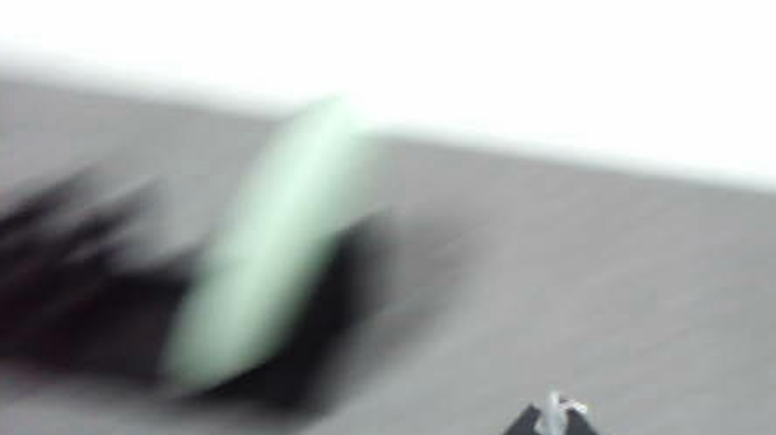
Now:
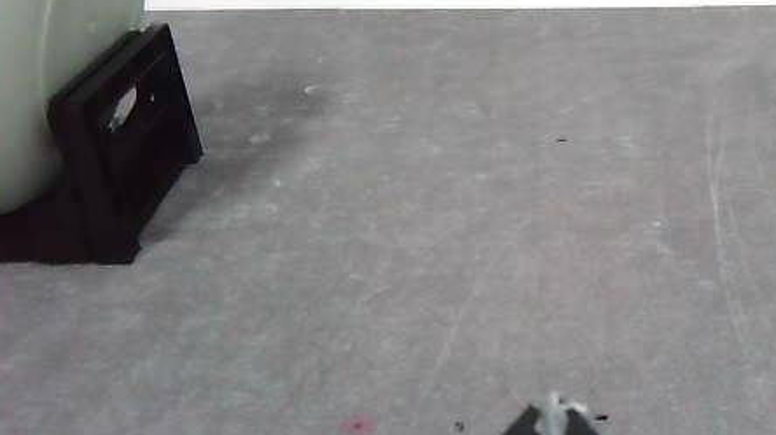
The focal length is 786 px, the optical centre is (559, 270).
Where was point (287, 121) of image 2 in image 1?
[449, 277]
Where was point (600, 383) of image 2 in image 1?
out of view
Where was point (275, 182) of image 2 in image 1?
[436, 351]
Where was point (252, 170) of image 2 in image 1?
[419, 332]
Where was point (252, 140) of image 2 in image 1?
[421, 295]
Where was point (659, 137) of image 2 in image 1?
[756, 356]
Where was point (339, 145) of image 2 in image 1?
[489, 316]
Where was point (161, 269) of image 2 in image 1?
[348, 434]
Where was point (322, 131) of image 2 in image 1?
[476, 295]
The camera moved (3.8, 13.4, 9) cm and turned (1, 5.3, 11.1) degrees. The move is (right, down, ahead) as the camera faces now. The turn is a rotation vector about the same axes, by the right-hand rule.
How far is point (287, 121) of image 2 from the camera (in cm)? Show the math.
In image 1: (449, 277)
Lens distortion: small
With the camera's turn undone = (449, 277) rotated by (-1, -5.3, -11.1) degrees = (379, 319)
Parallax in y = 319 - 121 = 198 px
Pixels from centre = 319 - 270 = 49 px
Depth = (focal length * move down - pixels from centre * move ahead) / parallax = (786 * 13.4 - 49 * 9) / 198 = (10532.4 - 441) / 198 = 10091.4 / 198 = 51.0 cm
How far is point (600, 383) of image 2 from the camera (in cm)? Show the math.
In image 1: out of view, so can't triangulate
Estimated depth ≈ 30.8 cm
